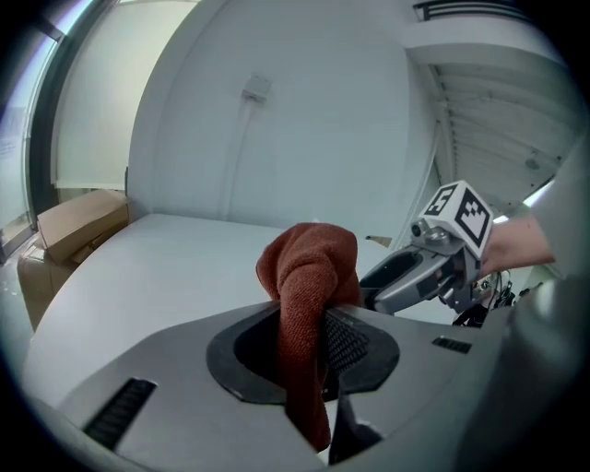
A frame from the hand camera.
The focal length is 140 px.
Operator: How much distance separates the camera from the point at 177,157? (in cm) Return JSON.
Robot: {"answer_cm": 34.2}
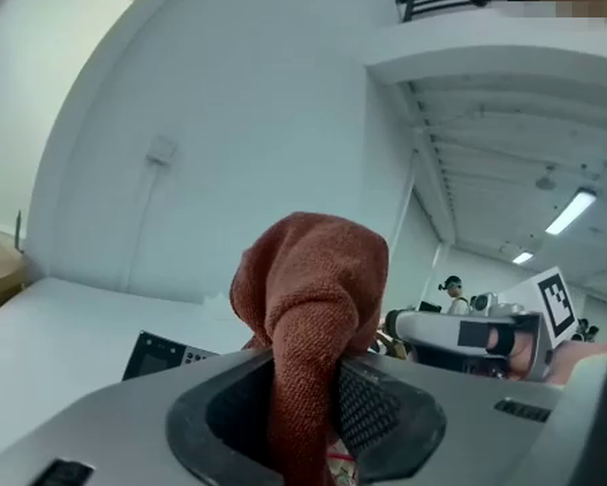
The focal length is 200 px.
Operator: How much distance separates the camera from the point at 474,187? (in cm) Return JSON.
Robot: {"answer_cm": 246.5}
